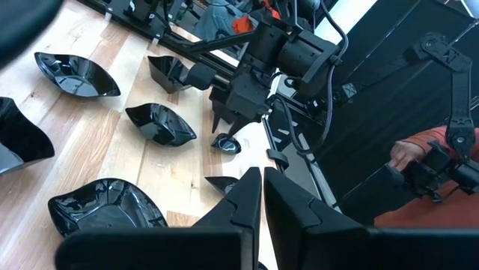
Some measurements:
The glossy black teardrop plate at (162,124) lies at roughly 0.367 m from the camera.
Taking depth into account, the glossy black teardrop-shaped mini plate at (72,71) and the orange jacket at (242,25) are 1.802 m apart.
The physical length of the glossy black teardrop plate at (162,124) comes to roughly 0.086 m.
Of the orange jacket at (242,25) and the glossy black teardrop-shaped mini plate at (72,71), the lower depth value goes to the glossy black teardrop-shaped mini plate.
